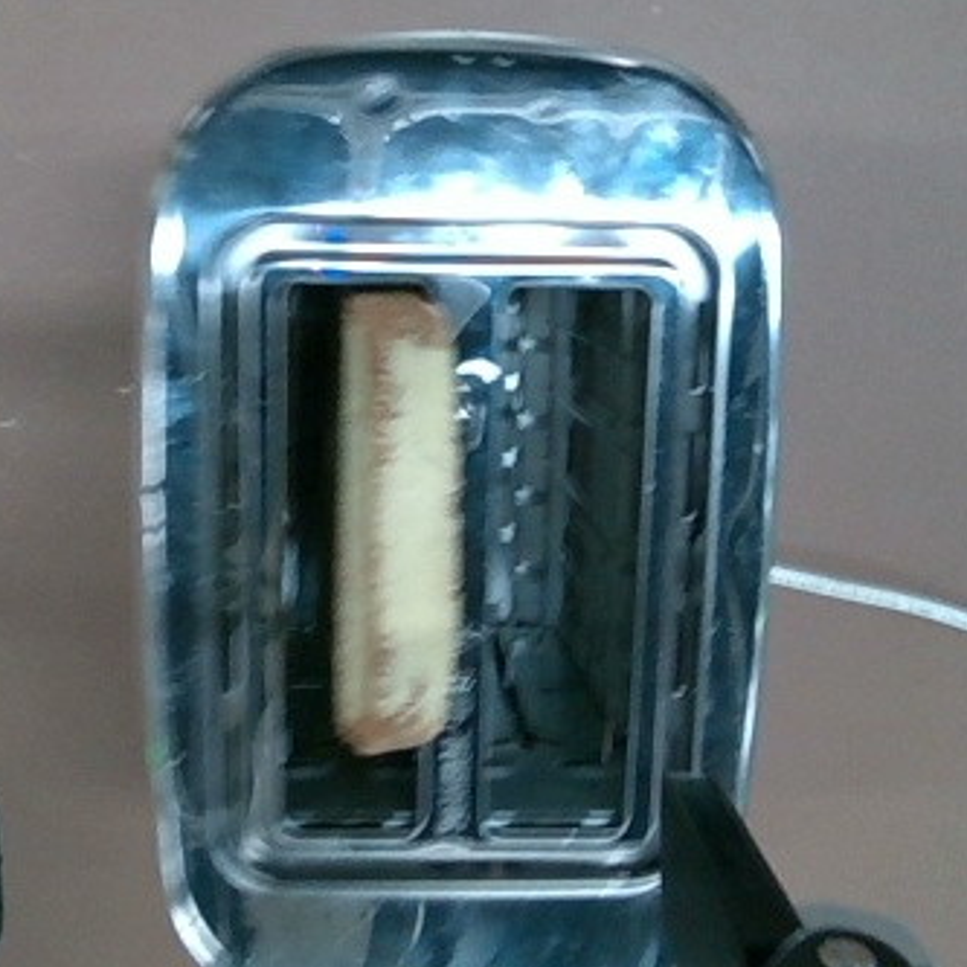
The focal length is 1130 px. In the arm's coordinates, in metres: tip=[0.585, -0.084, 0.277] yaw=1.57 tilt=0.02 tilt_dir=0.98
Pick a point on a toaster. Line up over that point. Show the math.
Toaster: at (457, 942)
Where the gripper would land: (344, 623)
Offset right in the picture ≈ 0.027 m
Offset up in the picture ≈ -0.097 m
Picture right, in the arm's axes = (cos(yaw), sin(yaw)) = (cos(1.57), sin(1.57)) = (0.001, 1.000)
Picture up, in the arm's axes = (-sin(yaw), cos(yaw)) = (-1.000, 0.001)
Move = offset right × picture right + offset up × picture up = 0.027 × (0.001, 1.000) + (-0.097) × (-1.000, 0.001) = (0.097, 0.027) m
Target = tip + move = (0.585, -0.084) + (0.097, 0.027) = (0.682, -0.057) m
Distance to move = √(0.097² + 0.027²) = 0.101 m
Lined up already (within 0.02 m)? 0.101 ≥ 0.02, so no
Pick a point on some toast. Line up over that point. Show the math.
Toast: at (399, 559)
Where the gripper would land: (344, 623)
Offset right in the picture ≈ 0.012 m
Offset up in the picture ≈ 0.016 m
Picture right, in the arm's axes = (cos(yaw), sin(yaw)) = (cos(1.57), sin(1.57)) = (0.001, 1.000)
Picture up, in the arm's axes = (-sin(yaw), cos(yaw)) = (-1.000, 0.001)
Move = offset right × picture right + offset up × picture up = 0.012 × (0.001, 1.000) + 0.016 × (-1.000, 0.001) = (-0.016, 0.012) m
Target = tip + move = (0.585, -0.084) + (-0.016, 0.012) = (0.569, -0.072) m
Distance to move = √((-0.016)² + 0.012²) = 0.02000 m
Lined up already (within 0.02 m)? 0.02000 ≥ 0.02, so no
